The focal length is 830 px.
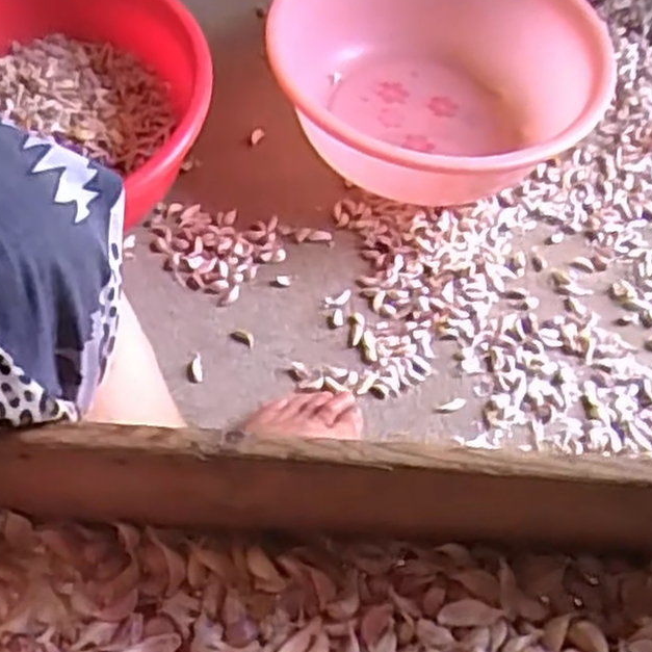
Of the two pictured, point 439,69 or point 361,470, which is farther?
point 439,69

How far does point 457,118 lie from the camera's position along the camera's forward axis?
0.98 m

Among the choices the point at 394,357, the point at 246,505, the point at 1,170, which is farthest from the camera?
the point at 394,357

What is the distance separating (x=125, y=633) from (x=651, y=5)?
106.6 centimetres

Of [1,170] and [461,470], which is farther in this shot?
[461,470]

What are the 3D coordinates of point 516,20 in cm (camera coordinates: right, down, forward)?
(22.2, -35.8, 97.7)

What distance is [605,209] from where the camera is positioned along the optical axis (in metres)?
0.94

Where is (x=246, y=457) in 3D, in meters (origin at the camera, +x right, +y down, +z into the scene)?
(-0.030, 0.050, 0.315)

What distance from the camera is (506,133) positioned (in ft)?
3.25

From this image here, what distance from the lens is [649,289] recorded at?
88.9 cm

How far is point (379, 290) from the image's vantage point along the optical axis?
866mm

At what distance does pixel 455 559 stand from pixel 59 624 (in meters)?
0.18

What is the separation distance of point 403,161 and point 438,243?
0.13 metres

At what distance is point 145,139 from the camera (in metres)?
0.92

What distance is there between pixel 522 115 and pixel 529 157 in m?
0.20

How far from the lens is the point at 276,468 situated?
32.0cm

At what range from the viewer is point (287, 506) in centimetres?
35.8

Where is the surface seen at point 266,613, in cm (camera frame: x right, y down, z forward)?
(-2.7, 13.0, 37.9)

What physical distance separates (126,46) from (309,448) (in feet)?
2.60

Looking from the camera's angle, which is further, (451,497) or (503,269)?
(503,269)

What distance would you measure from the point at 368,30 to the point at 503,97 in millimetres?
180

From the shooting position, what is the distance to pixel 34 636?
1.190ft

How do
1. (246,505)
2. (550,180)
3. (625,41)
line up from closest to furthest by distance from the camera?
(246,505) → (550,180) → (625,41)
